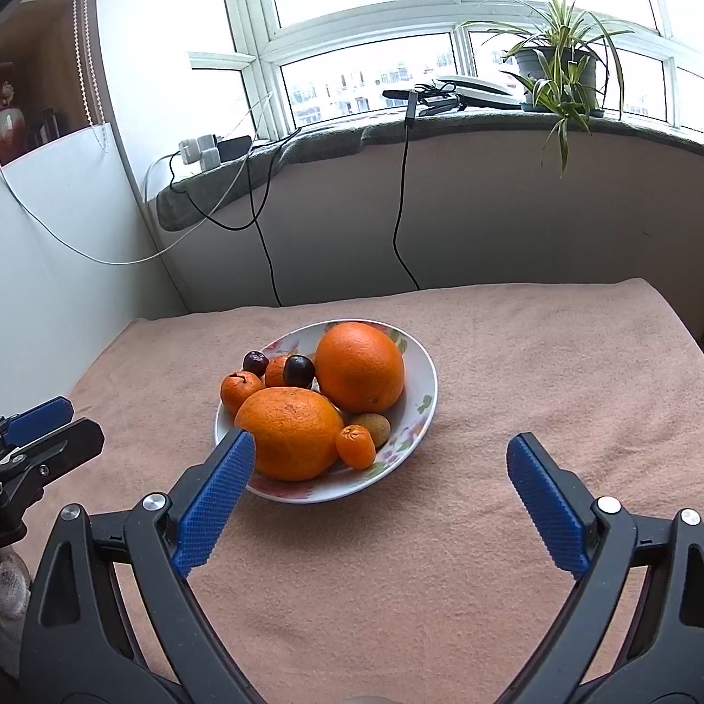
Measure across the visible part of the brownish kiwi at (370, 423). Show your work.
Actual size ≈ 2.5 cm
Edge pixels: (361, 414), (387, 440)
Size in the image = √((387 − 361)² + (440 − 414)²) = 37 px
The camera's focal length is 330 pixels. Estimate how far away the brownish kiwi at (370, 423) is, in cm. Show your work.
Depth = focal length × actual size / size in the image = 330 × 2.5 / 37 = 22.3 cm
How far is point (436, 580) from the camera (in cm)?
15.2
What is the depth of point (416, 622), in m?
0.133
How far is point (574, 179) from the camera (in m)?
0.383
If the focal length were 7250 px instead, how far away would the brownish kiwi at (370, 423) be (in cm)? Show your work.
Depth = focal length × actual size / size in the image = 7250 × 2.5 / 37 = 489.9 cm
